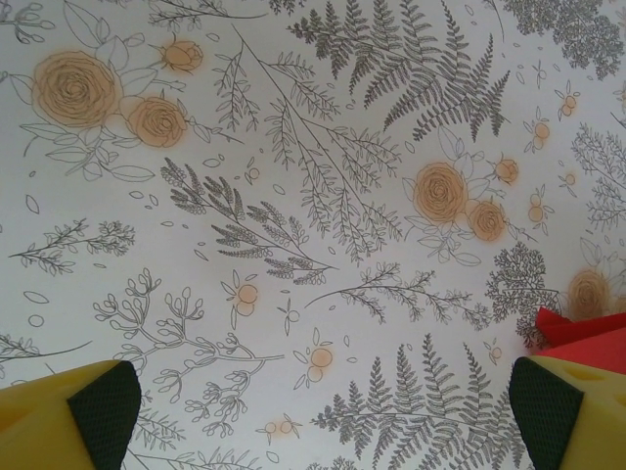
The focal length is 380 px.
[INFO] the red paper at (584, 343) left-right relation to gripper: right
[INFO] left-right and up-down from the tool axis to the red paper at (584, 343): 171 mm to the right and 97 mm down
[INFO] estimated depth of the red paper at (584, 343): 244 mm
